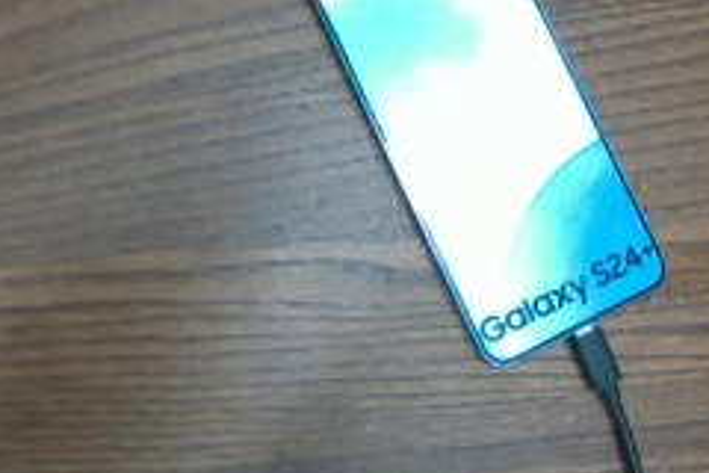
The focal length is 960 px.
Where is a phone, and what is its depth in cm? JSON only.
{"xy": [462, 72], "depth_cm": 34.3}
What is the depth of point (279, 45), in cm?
34.4
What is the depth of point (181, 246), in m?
0.331
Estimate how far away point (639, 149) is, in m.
0.359
